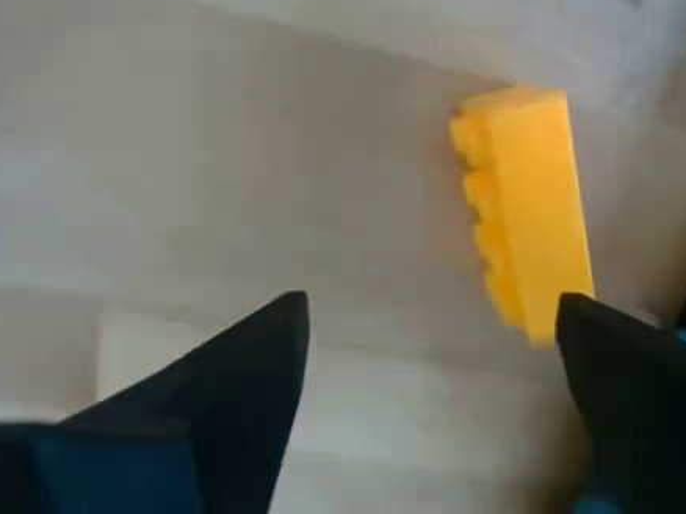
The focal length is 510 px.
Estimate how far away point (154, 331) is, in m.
0.162
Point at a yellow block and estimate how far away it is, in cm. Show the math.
Location: (527, 207)
Opposite edges: (503, 90), (548, 346)
Span in pixels = sqrt((548 - 503)^2 + (346 - 90)^2) = 260 px
True span ≈ 6.8 cm
Distance from the camera = focal length * true span / span in pixels = 510 * 6.8 / 260 = 13.3 cm
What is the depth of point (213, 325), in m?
0.162
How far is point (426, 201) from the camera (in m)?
0.154
